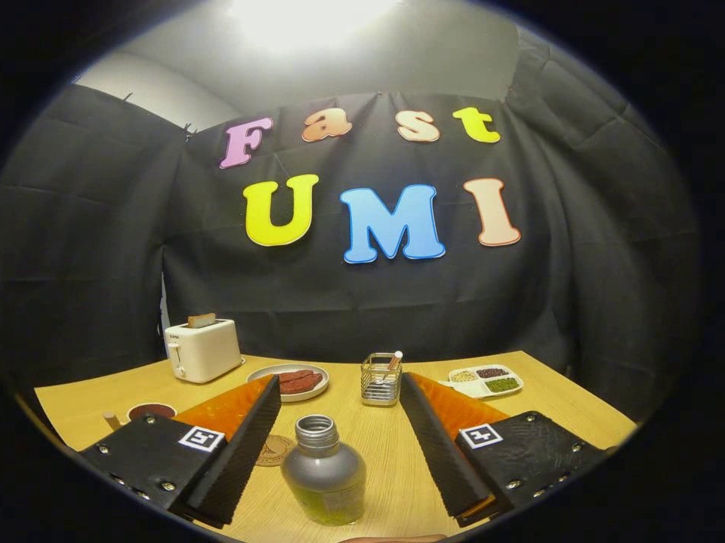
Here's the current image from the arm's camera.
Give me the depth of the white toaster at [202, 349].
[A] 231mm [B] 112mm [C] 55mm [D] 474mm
D
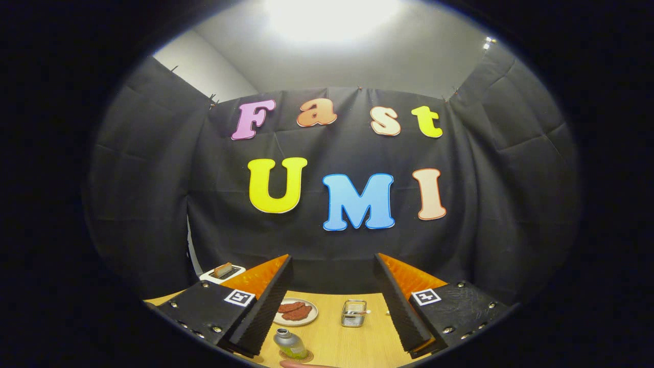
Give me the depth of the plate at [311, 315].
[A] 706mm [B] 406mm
B
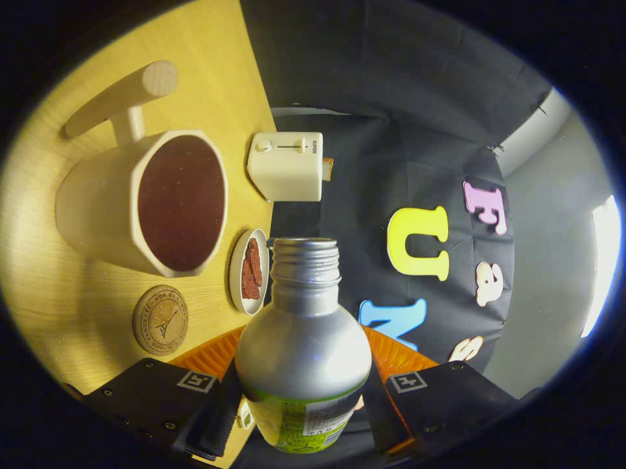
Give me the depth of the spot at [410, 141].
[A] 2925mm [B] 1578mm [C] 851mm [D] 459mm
C
